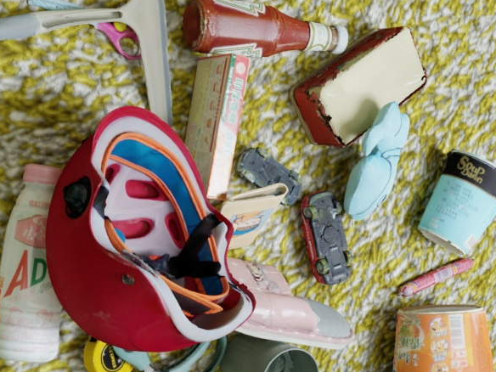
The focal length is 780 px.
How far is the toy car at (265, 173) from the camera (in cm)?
94.5
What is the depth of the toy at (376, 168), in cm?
98.2
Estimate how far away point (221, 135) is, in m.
0.854
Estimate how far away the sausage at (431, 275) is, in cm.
113.9
